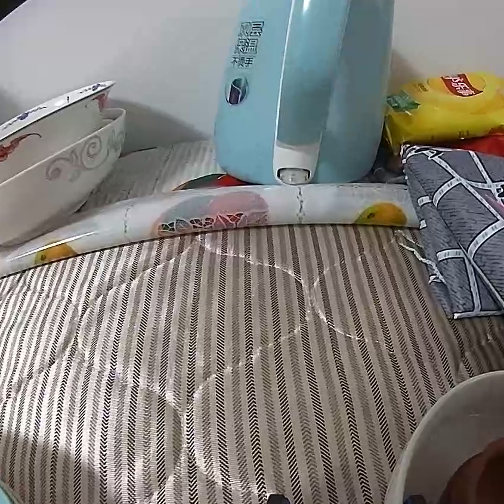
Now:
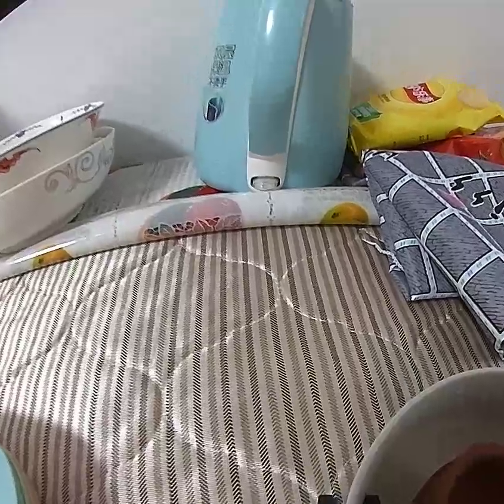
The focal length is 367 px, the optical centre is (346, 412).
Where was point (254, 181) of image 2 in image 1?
[281, 172]
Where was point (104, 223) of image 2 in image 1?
[113, 216]
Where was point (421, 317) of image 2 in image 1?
[463, 337]
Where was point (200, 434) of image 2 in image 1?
[226, 471]
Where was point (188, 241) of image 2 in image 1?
[207, 238]
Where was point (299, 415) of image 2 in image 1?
[335, 451]
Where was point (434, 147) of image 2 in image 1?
[475, 144]
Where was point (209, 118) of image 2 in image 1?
[232, 101]
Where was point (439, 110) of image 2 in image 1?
[480, 105]
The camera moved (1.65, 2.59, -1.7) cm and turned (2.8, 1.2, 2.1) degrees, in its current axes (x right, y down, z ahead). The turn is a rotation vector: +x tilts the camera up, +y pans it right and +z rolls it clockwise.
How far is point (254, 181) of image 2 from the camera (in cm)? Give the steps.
Same point in image 1: (281, 172)
Lens distortion: too large to triangulate
Depth ≈ 25.0 cm
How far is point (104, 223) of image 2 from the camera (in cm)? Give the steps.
Same point in image 1: (113, 216)
Lens distortion: too large to triangulate
Depth ≈ 21.0 cm
